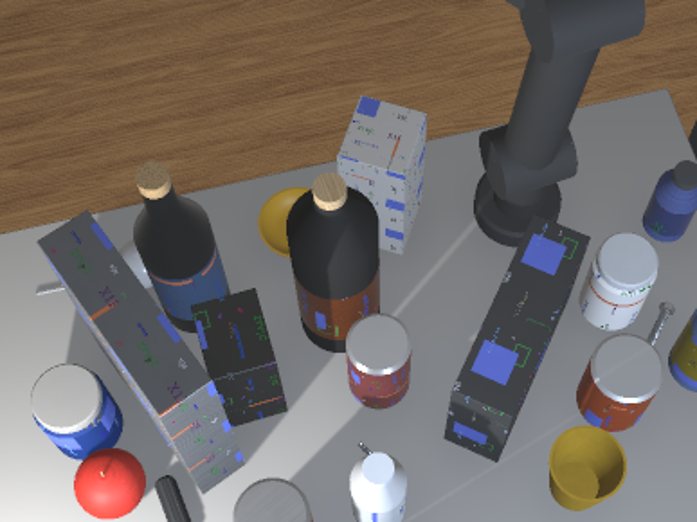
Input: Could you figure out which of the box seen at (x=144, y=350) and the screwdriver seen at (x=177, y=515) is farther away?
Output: the screwdriver
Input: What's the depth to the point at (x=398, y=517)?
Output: ~4.1 feet
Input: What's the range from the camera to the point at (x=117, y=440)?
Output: ~4.3 feet
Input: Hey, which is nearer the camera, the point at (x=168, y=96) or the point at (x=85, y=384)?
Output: the point at (x=85, y=384)
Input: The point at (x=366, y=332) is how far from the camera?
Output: ~4.1 feet
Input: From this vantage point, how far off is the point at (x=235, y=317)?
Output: ~4.0 feet
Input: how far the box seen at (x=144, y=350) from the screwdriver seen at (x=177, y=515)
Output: ~0.9 feet
